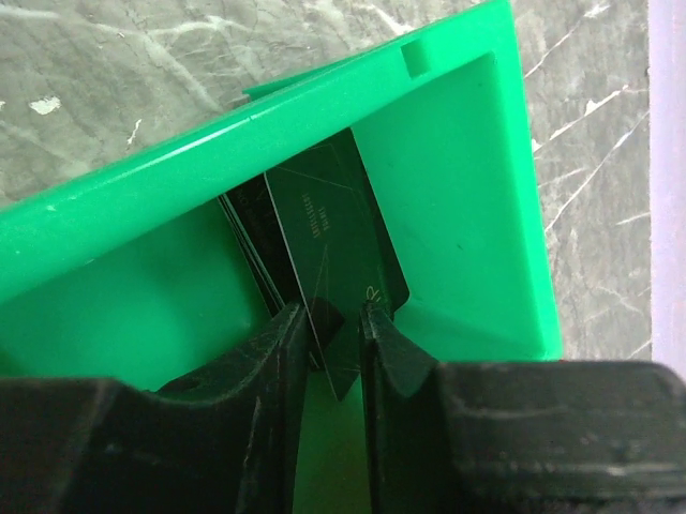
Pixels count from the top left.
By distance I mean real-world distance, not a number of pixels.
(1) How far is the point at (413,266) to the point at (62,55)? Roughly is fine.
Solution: In the real scene, the point at (413,266) and the point at (62,55) are separated by 0.14 m, point to point.
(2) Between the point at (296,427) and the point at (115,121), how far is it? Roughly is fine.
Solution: The real-world distance between the point at (115,121) and the point at (296,427) is approximately 0.10 m.
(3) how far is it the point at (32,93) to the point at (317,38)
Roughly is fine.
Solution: Taking depth into account, the point at (32,93) and the point at (317,38) are 0.09 m apart.
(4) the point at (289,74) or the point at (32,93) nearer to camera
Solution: Looking at the point at (289,74) and the point at (32,93), what sits nearer the lens is the point at (32,93).
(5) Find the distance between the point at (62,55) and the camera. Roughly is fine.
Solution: The point at (62,55) sits 0.12 m from the camera.
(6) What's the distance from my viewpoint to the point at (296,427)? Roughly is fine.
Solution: From where the picture was taken, the point at (296,427) is about 0.11 m away.
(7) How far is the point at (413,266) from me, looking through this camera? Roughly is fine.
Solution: The point at (413,266) lies at roughly 0.17 m from the camera.
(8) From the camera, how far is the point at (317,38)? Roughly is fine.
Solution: Relative to the camera, the point at (317,38) sits at a depth of 0.16 m.
